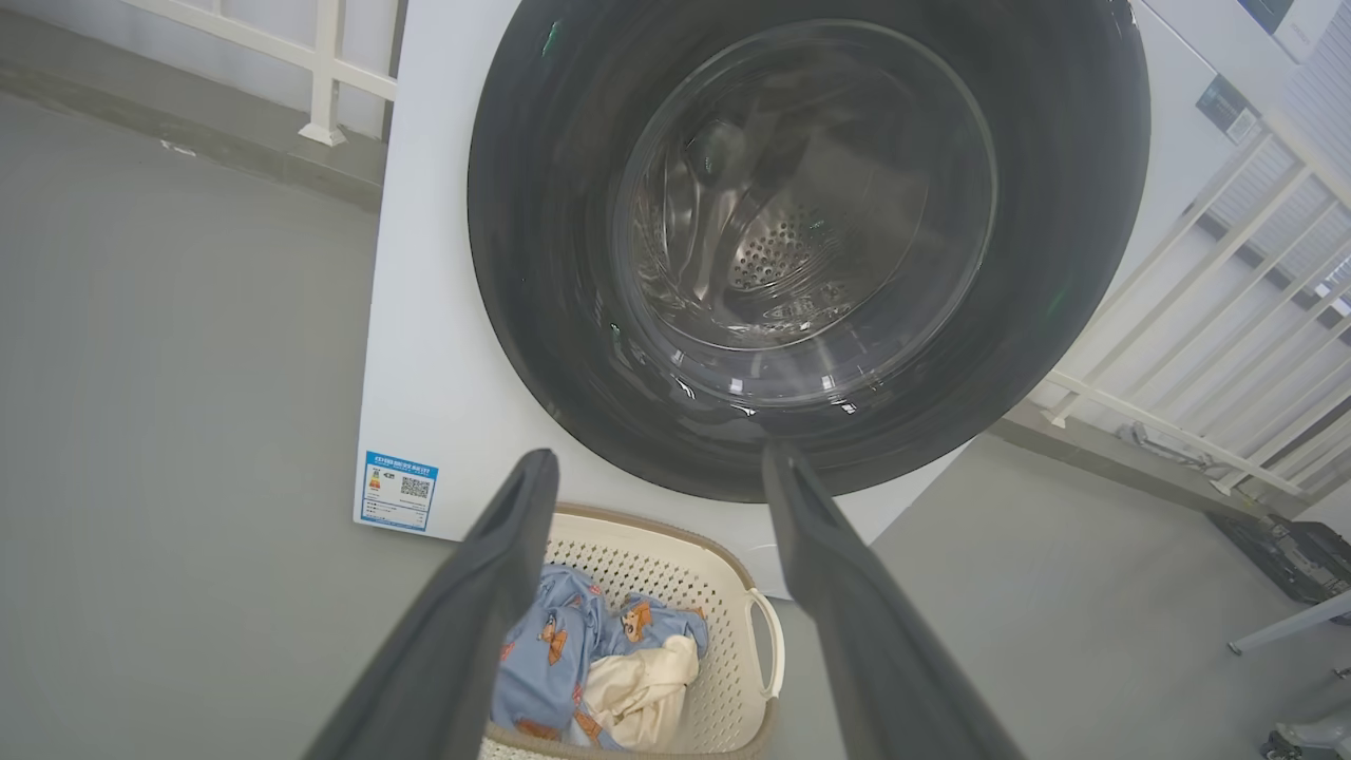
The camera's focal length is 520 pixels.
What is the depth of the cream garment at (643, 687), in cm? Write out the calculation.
Real size ≈ 9.5 cm
Edges: (590, 668), (683, 702)
Apparent size = √((683 - 590)² + (702 - 668)²) = 99 px
Depth = focal length · real size / apparent size = 520 · 9.5 / 99 = 49.9 cm
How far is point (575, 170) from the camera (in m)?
0.349
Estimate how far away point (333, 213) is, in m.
1.038
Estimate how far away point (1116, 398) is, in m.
1.607
